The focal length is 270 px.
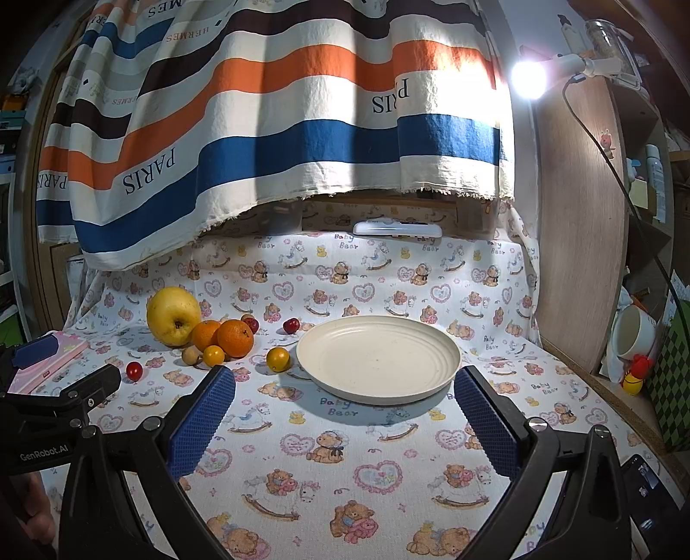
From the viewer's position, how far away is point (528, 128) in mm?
338

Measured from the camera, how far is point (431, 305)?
431 millimetres

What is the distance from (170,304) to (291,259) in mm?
198

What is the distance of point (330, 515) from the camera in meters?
0.126

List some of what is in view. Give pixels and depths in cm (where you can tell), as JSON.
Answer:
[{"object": "wooden panel", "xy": [578, 241]}, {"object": "empty cream plate", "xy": [378, 358], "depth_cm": 31.9}, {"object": "striped cloth", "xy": [276, 129], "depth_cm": 33.4}, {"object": "lamp", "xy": [528, 80]}, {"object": "tablecloth", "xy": [345, 465], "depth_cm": 17.0}]

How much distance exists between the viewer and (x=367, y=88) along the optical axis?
1.184 ft

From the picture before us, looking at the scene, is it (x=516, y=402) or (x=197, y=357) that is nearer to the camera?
(x=516, y=402)

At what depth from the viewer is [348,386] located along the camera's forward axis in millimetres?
265

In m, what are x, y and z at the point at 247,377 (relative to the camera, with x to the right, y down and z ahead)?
(-0.113, 0.101, 0.280)

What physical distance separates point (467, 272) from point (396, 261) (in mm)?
129

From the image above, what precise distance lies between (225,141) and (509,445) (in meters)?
0.387

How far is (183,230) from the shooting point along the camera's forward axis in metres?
0.342

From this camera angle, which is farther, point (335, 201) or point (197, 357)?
point (335, 201)

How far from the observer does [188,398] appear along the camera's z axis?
7.4 cm

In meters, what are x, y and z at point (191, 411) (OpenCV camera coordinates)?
(-0.050, 0.039, 0.069)

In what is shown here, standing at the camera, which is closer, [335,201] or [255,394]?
[255,394]

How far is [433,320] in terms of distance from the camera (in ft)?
1.412

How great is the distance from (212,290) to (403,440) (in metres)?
0.389
